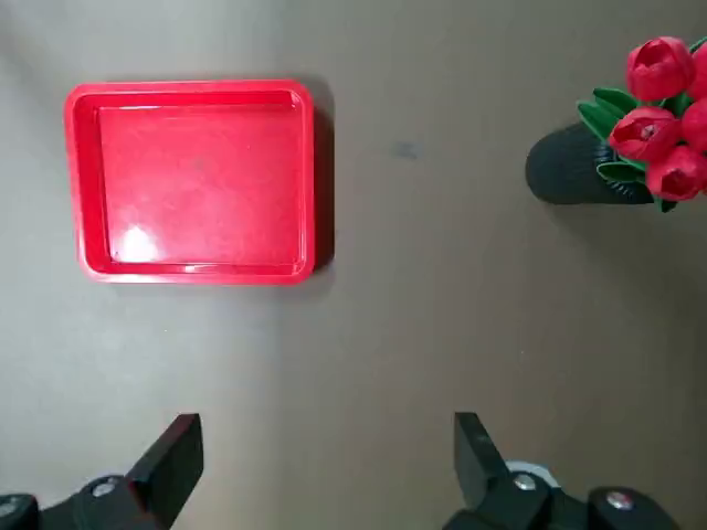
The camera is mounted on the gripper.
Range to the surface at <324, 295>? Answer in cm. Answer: 60.3
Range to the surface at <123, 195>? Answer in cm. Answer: 59.9
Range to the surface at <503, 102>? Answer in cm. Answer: 55.2
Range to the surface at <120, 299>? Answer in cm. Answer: 62.2
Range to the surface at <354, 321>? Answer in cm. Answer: 60.6
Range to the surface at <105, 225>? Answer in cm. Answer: 60.5
